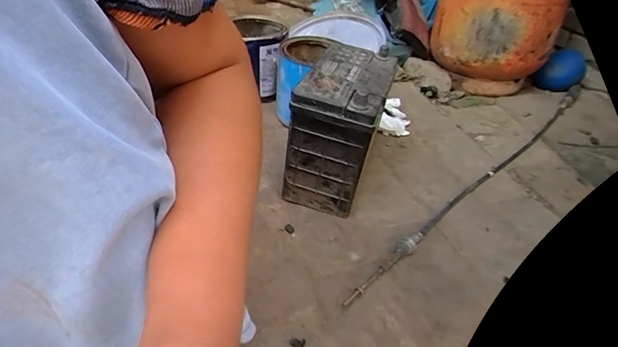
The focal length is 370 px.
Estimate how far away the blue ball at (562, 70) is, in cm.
96.6
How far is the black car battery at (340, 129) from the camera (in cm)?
65.4
